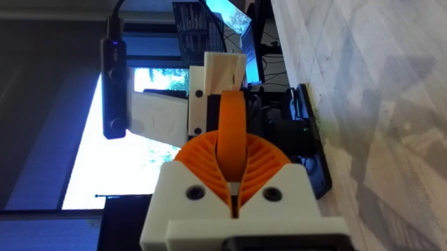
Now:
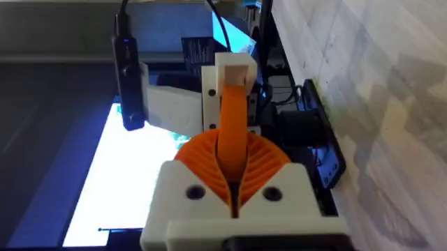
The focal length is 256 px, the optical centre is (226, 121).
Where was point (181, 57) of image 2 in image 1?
[173, 19]
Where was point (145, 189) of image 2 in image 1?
[139, 157]
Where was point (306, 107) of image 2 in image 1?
[298, 115]
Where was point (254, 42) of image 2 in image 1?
[249, 19]
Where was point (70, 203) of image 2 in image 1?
[65, 170]
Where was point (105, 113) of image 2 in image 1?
[95, 79]
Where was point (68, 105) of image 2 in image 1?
[55, 70]
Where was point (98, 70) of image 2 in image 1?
[84, 32]
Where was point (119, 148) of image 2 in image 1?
hidden
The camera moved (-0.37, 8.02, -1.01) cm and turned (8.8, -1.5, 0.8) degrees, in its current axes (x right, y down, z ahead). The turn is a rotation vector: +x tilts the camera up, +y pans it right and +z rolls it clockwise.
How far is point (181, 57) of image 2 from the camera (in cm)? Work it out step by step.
In image 1: (173, 19)
Lens distortion: small
Without the rotation = (173, 19) rotated by (-8.8, 1.5, -0.8) degrees = (181, 63)
Parallax in y = 63 - 57 = 6 px, too small to triangulate
Depth ≈ 330.7 cm
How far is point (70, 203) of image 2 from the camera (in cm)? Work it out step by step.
In image 1: (65, 170)
Lens distortion: small
Without the rotation = (65, 170) rotated by (-8.8, 1.5, -0.8) degrees = (69, 213)
Parallax in y = 213 - 203 = 10 px
Pixels from centre = 213 - 121 = 92 px
Depth = (focal length × move down - pixels from centre × move ahead) / parallax = (256 × 8.02 - 92 × (-1.01)) / 10 = (2053.12 - (-92.92)) / 10 = 2146.04 / 10 = 214.6 cm
